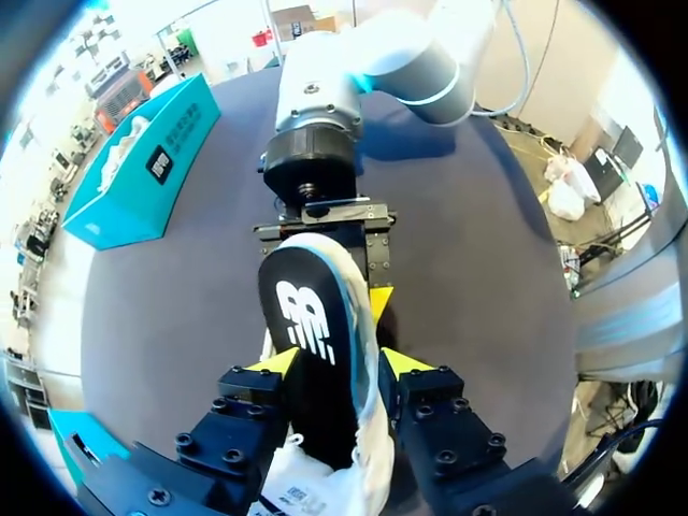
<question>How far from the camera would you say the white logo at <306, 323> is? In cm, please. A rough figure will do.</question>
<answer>13</answer>
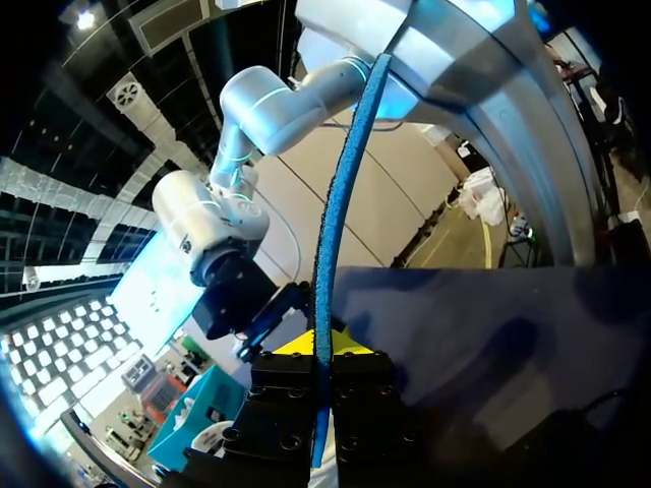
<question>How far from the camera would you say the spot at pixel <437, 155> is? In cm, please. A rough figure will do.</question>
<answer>236</answer>
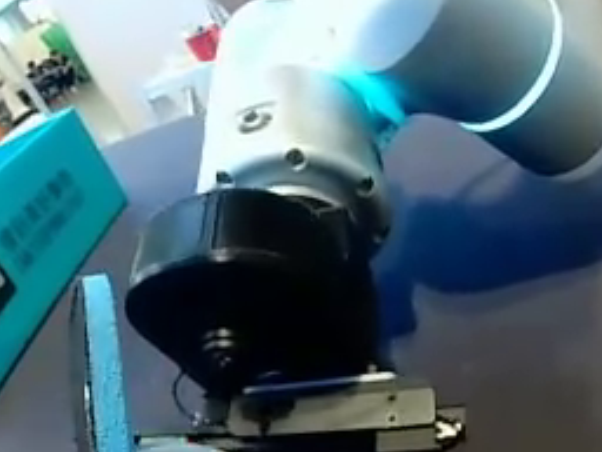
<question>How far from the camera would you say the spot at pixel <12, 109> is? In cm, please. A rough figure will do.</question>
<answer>587</answer>
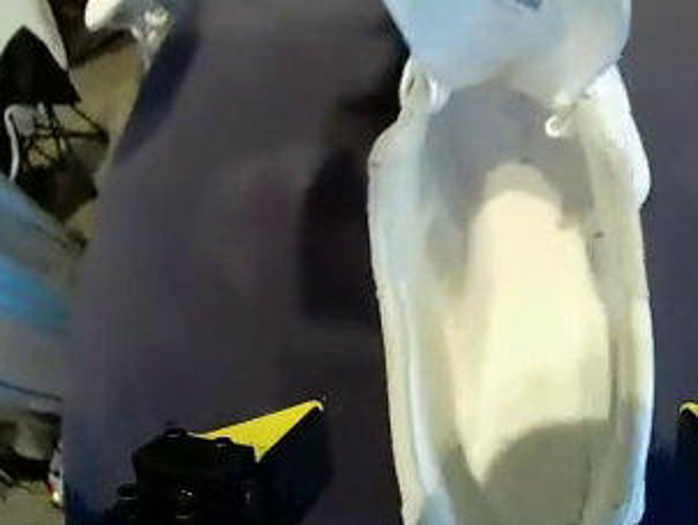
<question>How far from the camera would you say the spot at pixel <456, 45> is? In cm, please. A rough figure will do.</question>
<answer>14</answer>
